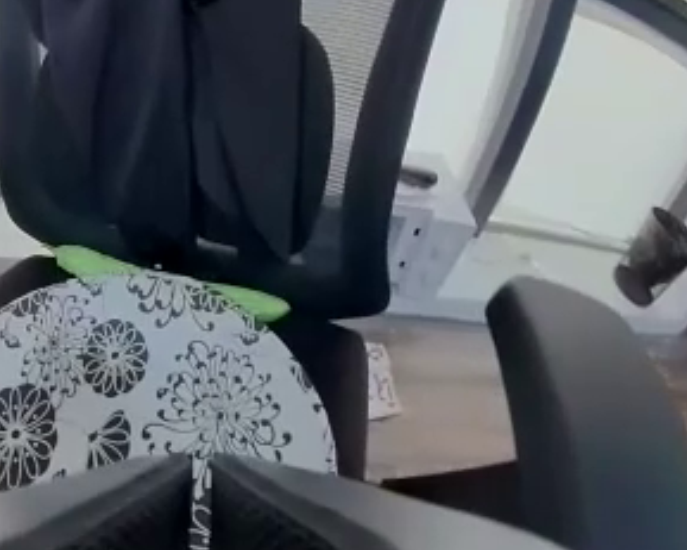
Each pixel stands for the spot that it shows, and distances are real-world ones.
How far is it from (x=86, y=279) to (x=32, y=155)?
156 millimetres

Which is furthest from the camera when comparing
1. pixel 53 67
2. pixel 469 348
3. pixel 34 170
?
pixel 469 348

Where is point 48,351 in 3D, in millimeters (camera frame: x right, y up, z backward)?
(-277, -78, -261)

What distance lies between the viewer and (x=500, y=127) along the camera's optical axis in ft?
3.087

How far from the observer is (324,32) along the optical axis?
0.842 ft

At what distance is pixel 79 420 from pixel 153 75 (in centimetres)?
30.8

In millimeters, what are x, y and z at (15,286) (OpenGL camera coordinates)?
(-389, -14, -310)

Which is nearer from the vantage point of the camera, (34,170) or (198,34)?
(198,34)

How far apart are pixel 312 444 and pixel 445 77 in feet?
2.911

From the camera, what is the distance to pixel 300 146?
27.8cm

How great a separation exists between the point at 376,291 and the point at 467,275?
77.0 cm

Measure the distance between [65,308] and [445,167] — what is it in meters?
0.860

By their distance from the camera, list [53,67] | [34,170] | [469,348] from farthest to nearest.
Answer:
[469,348]
[34,170]
[53,67]

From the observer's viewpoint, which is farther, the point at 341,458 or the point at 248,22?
the point at 341,458

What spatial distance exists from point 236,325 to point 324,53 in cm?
23.9

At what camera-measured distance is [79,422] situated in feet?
0.768

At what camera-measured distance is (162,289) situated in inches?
12.24

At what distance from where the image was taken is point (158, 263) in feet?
1.162

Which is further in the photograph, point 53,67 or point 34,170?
point 34,170

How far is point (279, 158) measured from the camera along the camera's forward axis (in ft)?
0.908

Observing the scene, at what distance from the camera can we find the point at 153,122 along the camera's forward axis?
0.861 feet

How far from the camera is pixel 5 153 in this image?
0.265 metres

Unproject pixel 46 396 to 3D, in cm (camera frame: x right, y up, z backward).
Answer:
(-25.6, -11.5, -23.5)
